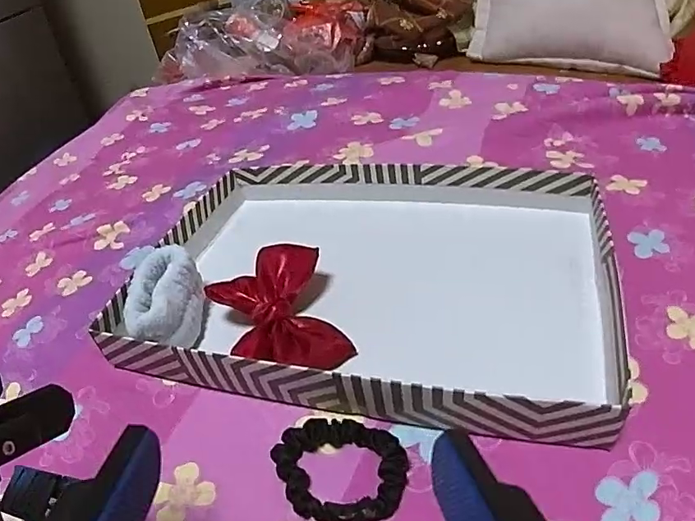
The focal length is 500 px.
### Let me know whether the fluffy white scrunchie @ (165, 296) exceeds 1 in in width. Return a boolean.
true

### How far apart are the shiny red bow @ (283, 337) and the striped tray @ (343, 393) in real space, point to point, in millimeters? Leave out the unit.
66

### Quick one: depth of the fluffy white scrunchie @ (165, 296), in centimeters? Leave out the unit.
32.3

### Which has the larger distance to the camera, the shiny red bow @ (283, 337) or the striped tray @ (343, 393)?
shiny red bow

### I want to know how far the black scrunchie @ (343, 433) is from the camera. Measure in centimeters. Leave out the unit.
25.7

